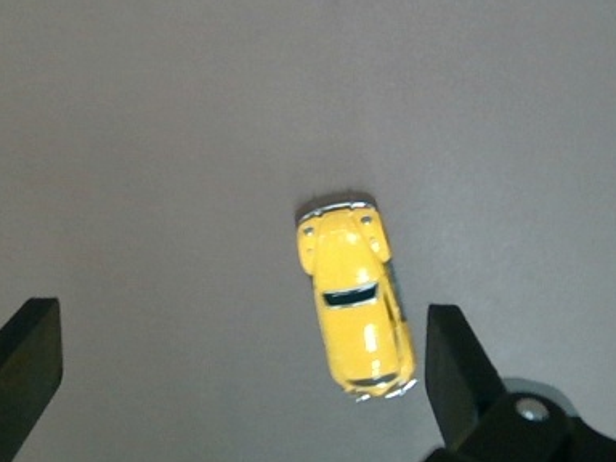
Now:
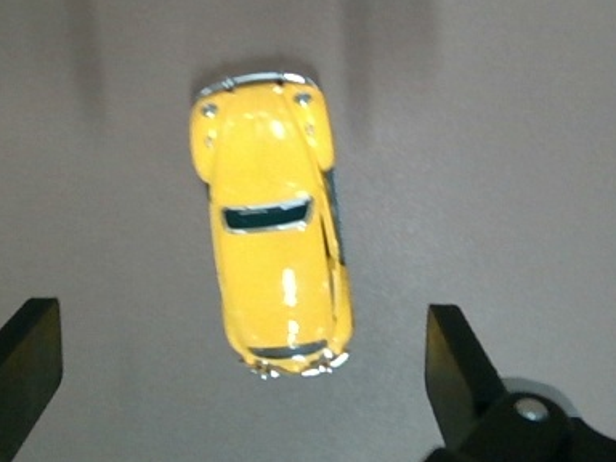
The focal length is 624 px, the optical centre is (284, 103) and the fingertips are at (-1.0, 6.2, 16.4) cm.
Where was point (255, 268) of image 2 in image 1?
[347, 329]
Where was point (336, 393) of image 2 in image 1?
[410, 409]
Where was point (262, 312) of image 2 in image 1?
[354, 356]
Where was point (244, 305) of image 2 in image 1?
[342, 353]
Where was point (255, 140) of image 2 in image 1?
[339, 247]
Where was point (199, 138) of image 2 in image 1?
[304, 249]
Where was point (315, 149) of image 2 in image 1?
[376, 251]
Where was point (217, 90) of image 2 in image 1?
[312, 216]
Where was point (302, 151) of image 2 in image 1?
[368, 253]
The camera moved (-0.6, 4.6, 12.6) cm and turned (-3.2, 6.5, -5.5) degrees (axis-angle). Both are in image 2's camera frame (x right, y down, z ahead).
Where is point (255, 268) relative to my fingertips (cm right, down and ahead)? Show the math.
Match in image 1: (347, 329)
Lens distortion: small, but the point shifts too little to triangulate reliably
Depth by eye ≈ 20.0 cm
Right of the camera = (x − centre x) × depth ÷ focal length = (255 − 284) × 20.0 ÷ 624 = -0.9 cm
Down from the camera = (y − centre y) × depth ÷ focal length = (268 − 103) × 20.0 ÷ 624 = 5.3 cm
From the fingertips = (right, down, depth) − fingertips = (-0.9, 5.3, 20.0) − (-1.0, 6.2, 16.4) = (0.1, -0.9, 3.6) cm
Between the fingers? no
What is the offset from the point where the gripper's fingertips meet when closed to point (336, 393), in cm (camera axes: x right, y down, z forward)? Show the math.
Match in image 1: (410, 409)
Lens distortion: small
Without the rotation = (410, 409) rotated by (3.2, -6.5, 5.5) degrees = (309, 370)
Shift in x = 309 − 336 = -27 px
Pixels from centre = 309 − 284 = 25 px
Depth = (focal length × move right − pixels from centre × move ahead) ÷ shift = (624 × (-0.6) − 25 × 12.6) ÷ (-27) = (-374.4 − 315) ÷ (-27) = -689.4 ÷ (-27) = 25.5 cm
Right of the camera ≈ 2.1 cm
Down from the camera ≈ 12.0 cm
From the fingertips = (right, down, depth) − fingertips = (2.1, 12.0, 25.5) − (-1.0, 6.2, 16.4) = (3.1, 5.8, 9.1) cm
Between the fingers? no
